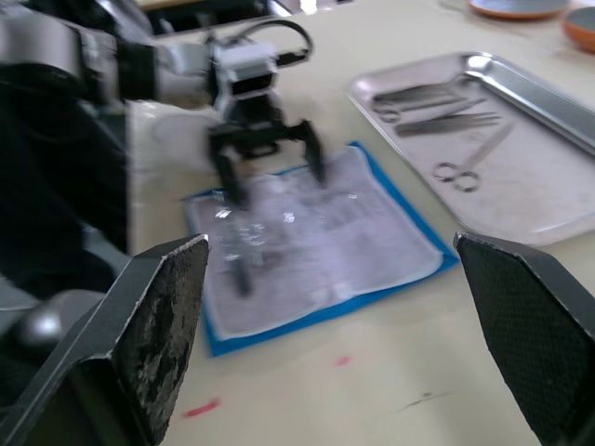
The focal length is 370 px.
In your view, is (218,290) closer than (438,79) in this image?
Yes

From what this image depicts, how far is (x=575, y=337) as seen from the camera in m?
0.059

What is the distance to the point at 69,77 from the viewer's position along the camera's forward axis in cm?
32.4

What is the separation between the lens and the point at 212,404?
8.17 inches

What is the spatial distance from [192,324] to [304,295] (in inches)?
6.56

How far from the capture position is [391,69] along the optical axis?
0.453 m

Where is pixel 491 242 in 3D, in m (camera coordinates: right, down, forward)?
(0.045, 0.005, 0.083)

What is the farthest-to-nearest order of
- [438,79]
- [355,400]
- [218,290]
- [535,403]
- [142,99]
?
[438,79]
[142,99]
[218,290]
[355,400]
[535,403]

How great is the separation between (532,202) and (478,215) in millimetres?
52

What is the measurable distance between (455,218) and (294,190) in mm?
136

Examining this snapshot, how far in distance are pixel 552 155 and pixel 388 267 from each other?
0.223 meters

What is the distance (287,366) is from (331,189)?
15.8 centimetres

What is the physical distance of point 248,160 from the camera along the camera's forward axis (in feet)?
1.197

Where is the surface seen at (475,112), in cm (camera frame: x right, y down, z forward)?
(20.2, -12.0, 40.5)

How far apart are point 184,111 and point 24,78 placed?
16.6 cm

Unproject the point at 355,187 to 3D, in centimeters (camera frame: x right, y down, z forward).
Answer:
(5.3, -2.9, 31.9)

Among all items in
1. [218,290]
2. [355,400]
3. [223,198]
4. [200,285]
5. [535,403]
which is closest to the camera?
[535,403]

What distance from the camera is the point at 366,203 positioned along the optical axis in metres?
0.304

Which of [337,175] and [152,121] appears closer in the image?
[337,175]

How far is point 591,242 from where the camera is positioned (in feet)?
0.872

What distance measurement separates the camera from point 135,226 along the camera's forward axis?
1.041 ft

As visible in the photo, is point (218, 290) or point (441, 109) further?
point (441, 109)

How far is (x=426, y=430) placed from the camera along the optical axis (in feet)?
0.633
